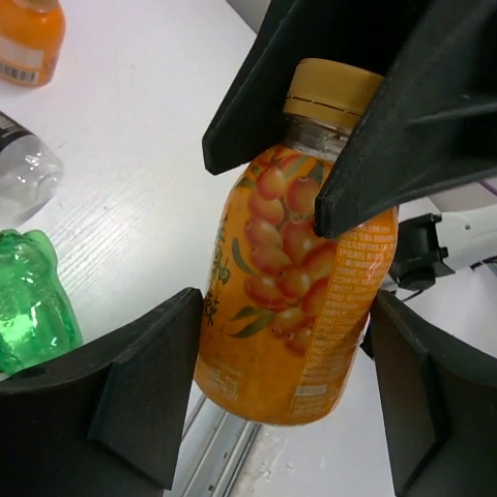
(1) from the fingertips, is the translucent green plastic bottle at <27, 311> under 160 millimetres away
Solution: no
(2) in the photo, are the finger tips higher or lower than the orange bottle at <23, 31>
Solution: The finger tips are lower in the photo.
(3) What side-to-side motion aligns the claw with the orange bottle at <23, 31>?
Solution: Roughly 240 millimetres to the left for the orange bottle at <23, 31>.
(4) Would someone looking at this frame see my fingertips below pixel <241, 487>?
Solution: No.
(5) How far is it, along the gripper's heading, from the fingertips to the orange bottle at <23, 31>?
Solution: 295 millimetres.
